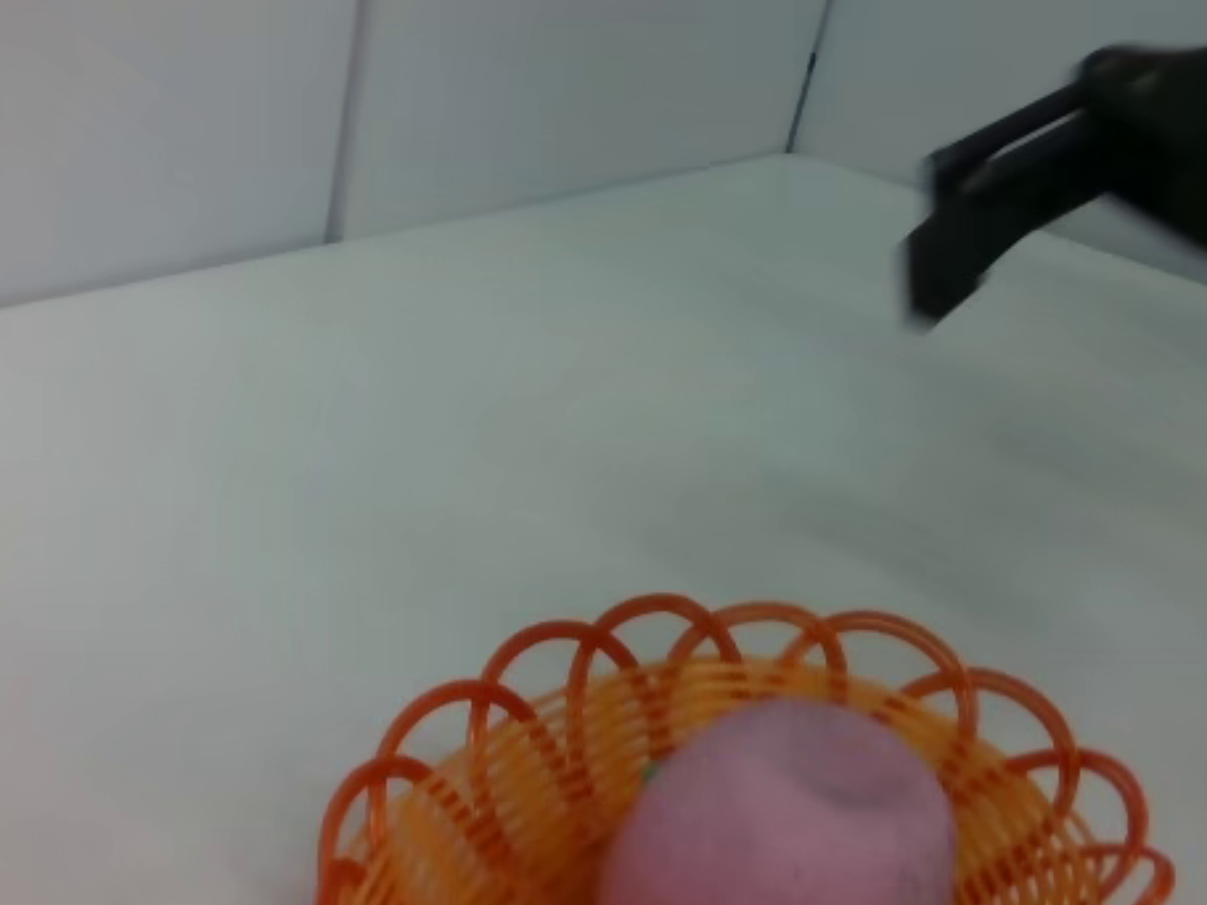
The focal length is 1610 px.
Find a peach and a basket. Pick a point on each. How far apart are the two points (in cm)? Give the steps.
Peach: pixel (779, 879), depth ≈ 25.7 cm
Basket: pixel (408, 805), depth ≈ 28.4 cm
Gap across the image ≈ 6.1 cm
Depth gap = 28.4 - 25.7 = 2.7 cm
Straight-line distance = √(gap across the image² + depth gap²) = √(6.1² + 2.7²) = 6.7 cm
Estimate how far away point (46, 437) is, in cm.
43.8
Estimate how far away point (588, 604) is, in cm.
41.3
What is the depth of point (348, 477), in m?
0.450
